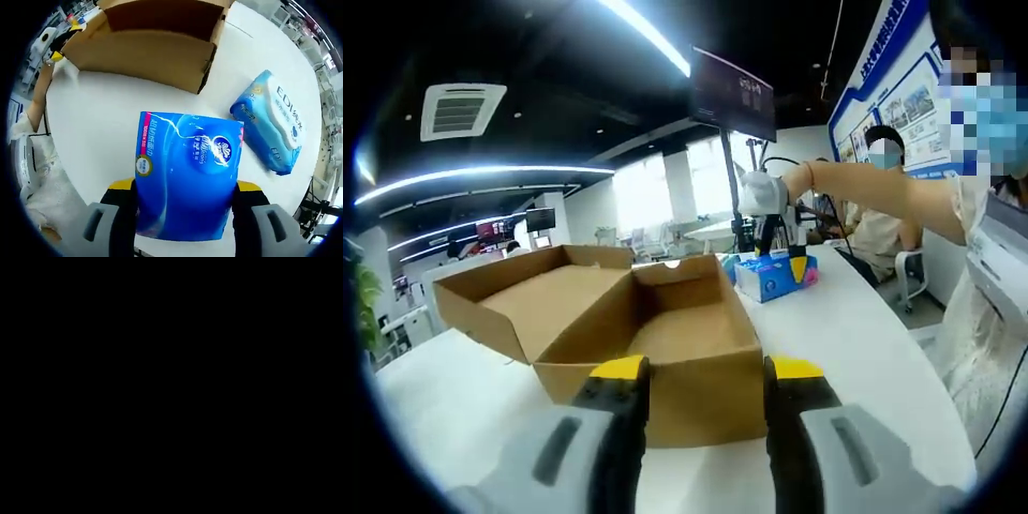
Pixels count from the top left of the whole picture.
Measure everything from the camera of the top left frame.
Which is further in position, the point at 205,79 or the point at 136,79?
the point at 136,79

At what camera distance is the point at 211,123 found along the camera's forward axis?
86 millimetres

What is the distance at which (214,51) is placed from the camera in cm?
7.4

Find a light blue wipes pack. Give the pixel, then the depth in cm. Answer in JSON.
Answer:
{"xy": [274, 123], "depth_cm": 9.7}

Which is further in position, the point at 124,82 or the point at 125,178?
the point at 124,82

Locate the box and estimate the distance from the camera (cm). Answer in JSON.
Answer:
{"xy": [144, 45], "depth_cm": 8.5}

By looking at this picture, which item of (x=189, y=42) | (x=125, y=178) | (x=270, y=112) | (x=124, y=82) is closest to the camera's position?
(x=189, y=42)

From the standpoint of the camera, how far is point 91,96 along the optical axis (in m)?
0.148

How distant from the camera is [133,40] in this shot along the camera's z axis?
0.078m

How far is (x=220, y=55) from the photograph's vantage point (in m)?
0.170

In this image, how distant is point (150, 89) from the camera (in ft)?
0.501

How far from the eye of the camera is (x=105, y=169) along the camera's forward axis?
13.2 cm

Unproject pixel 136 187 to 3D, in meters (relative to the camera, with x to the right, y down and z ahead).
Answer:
(-0.037, 0.048, 0.083)

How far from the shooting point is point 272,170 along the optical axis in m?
0.144

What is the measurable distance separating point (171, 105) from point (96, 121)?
0.400ft

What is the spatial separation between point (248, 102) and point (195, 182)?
0.101m

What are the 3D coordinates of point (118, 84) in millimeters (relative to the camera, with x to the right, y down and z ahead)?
(-102, -75, 152)

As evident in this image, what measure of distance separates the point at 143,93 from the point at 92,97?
102mm

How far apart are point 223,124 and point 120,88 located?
15.7 centimetres

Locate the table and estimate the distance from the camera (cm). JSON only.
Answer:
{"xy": [96, 123], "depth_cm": 14.1}
